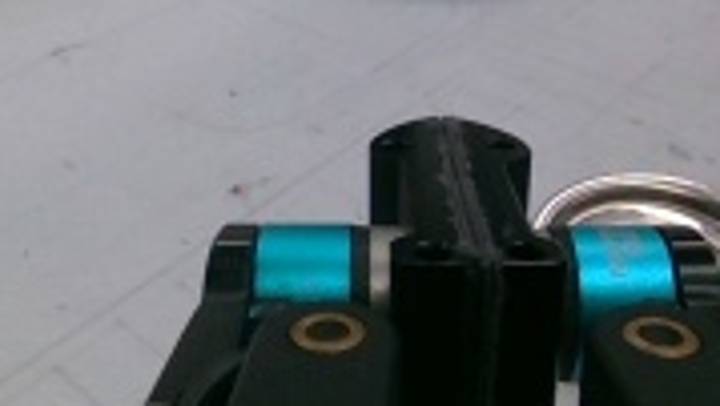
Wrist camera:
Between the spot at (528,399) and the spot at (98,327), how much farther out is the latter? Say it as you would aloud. Fifteen centimetres
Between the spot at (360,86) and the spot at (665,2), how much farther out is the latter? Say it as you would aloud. Six centimetres
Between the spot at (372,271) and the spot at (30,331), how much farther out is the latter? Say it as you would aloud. Fourteen centimetres
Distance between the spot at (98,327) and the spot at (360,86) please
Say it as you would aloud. Fourteen centimetres
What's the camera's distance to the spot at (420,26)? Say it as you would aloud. Thirty-six centimetres
